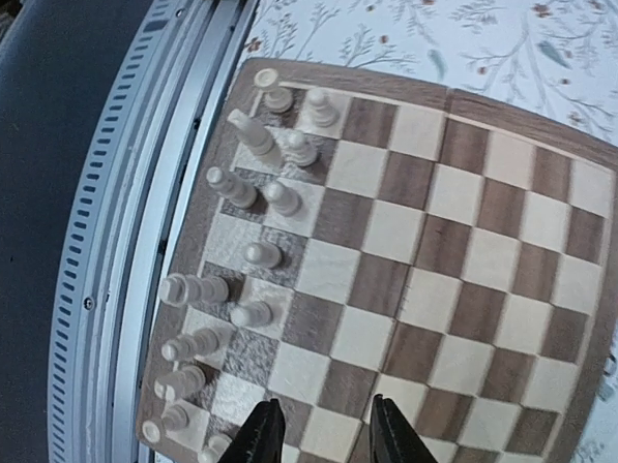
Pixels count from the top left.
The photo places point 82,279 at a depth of 256 mm.
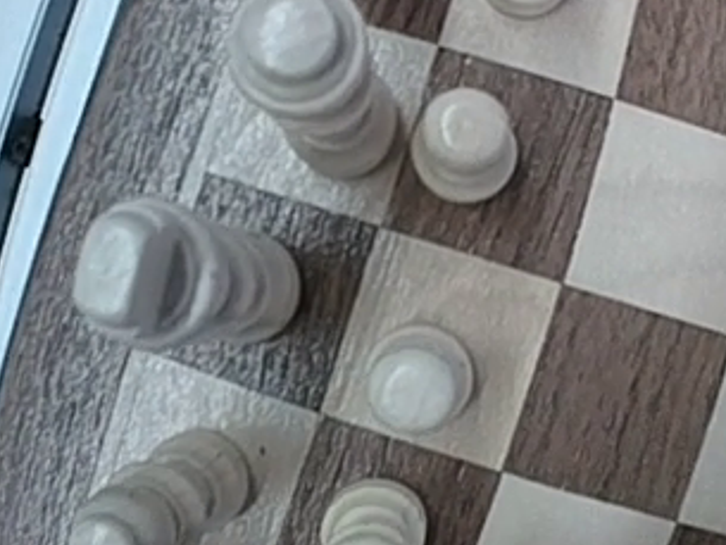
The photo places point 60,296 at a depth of 131 mm.
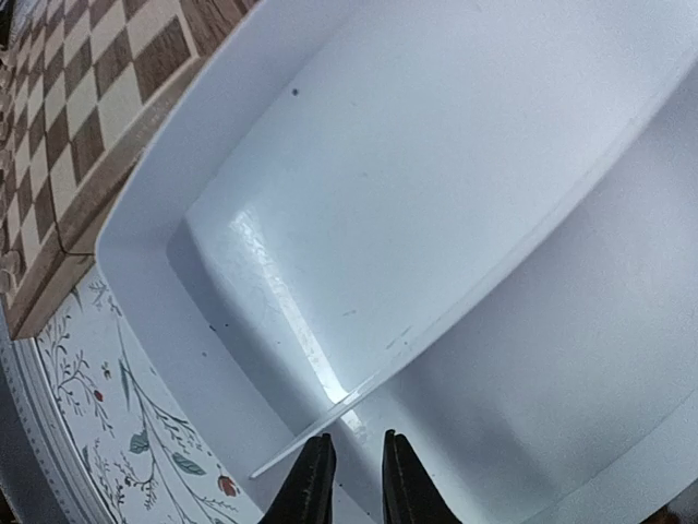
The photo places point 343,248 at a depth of 124 mm.
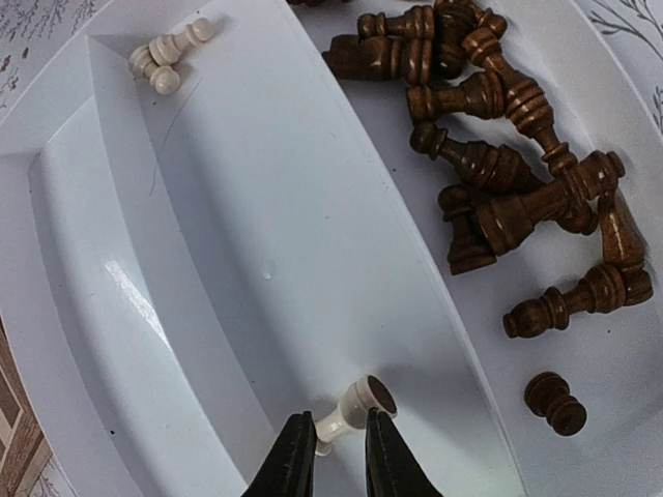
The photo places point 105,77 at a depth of 119 mm.
